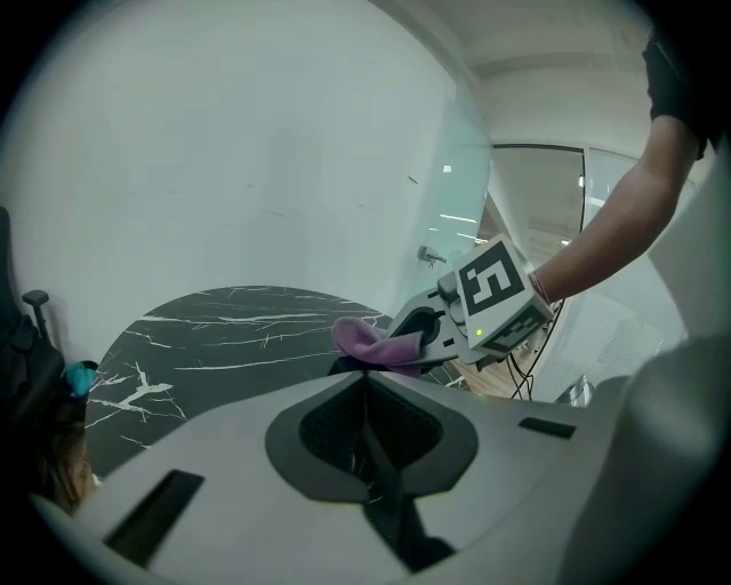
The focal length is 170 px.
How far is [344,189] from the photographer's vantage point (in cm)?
70.1

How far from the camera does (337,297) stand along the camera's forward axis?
2.399 ft

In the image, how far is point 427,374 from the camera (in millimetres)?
376

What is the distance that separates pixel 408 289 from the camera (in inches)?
44.85

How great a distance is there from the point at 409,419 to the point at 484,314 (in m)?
0.10

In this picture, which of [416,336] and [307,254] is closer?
[416,336]

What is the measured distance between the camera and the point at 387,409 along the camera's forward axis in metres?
0.08

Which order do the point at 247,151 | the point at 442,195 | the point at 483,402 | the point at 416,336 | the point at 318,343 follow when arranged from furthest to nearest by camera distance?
the point at 442,195
the point at 247,151
the point at 318,343
the point at 416,336
the point at 483,402

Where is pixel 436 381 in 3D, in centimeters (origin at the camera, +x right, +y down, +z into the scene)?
(17.0, 21.3, 35.7)

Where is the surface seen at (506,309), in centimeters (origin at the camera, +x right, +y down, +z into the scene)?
(10.3, 1.4, 10.3)

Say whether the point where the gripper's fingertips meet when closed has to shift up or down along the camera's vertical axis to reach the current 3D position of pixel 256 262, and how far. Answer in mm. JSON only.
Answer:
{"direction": "up", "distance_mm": 159}

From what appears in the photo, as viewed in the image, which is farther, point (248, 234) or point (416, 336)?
point (248, 234)

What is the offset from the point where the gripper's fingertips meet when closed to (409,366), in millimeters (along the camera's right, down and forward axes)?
(46, 38, 82)

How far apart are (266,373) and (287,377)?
37mm

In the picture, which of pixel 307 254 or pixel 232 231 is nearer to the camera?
pixel 232 231

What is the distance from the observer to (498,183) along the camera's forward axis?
1860 mm

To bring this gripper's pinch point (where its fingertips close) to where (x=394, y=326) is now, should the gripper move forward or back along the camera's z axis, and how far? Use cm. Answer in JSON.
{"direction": "forward", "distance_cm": 12.2}

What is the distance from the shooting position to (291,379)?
26.6 centimetres

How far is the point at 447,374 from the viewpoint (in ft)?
1.28

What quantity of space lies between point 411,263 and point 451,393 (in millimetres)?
1066

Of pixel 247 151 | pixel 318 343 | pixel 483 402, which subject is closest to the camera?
pixel 483 402

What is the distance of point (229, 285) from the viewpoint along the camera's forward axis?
0.55 metres

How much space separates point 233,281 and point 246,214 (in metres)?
0.25

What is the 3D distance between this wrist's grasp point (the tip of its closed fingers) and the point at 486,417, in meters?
0.07

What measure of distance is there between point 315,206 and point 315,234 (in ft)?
0.39

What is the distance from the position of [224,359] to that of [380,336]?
28.2cm

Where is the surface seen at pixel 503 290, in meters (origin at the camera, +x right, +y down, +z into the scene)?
(0.105, 0.001, 0.110)
